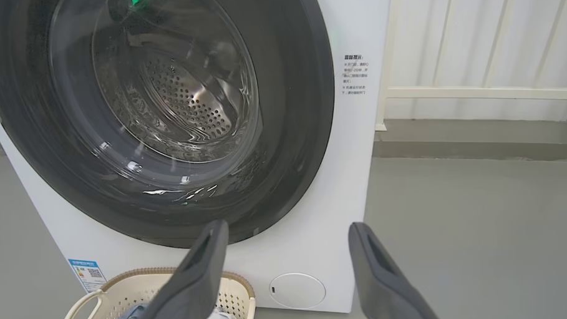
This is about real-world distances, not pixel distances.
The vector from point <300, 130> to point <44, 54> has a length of 14.0 in.
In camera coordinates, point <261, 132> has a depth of 17.3 in.
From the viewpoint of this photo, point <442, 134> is 47.1 in away.
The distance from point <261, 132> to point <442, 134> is 38.8 in.
